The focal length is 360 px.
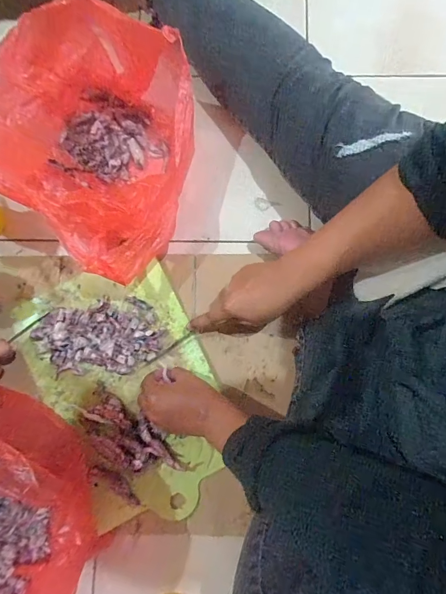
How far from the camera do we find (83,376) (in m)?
0.56

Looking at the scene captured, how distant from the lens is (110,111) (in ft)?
2.00

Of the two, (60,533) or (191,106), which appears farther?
(191,106)

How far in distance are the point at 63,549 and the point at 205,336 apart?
29.2cm

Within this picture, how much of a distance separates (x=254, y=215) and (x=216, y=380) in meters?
0.27

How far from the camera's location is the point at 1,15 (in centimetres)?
71.1

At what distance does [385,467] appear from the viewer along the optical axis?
33.8 cm

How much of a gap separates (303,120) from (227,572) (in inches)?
24.18

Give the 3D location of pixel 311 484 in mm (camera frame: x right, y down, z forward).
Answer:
(92, 193, 368)

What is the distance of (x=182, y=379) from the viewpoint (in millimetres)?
489

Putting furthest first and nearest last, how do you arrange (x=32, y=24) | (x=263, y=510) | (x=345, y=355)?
(x=32, y=24), (x=345, y=355), (x=263, y=510)

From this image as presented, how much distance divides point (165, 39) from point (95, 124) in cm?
20.1

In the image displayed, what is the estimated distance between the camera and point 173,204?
0.51 m

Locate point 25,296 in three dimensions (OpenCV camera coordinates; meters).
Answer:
(-0.308, -0.001, 0.592)

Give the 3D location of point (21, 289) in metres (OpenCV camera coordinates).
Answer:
(-0.316, -0.011, 0.596)

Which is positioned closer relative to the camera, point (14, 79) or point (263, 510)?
point (263, 510)

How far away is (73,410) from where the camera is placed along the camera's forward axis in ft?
1.80

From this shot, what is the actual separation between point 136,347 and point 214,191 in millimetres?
295

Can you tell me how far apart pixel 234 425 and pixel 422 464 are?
203 millimetres

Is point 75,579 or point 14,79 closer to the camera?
point 75,579

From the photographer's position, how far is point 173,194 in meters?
0.51

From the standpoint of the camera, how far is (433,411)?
1.098 feet

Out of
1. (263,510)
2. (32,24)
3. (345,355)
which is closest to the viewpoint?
(263,510)
